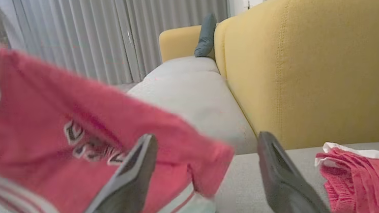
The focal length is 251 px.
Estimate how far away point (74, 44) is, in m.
3.66
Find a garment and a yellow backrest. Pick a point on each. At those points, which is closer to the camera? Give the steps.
Garment: pixel (45, 142), depth ≈ 26.1 cm
Yellow backrest: pixel (320, 60), depth ≈ 51.7 cm
Depths: 26.1 < 51.7
Answer: garment
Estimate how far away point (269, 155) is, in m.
0.09
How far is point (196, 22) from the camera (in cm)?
360.4
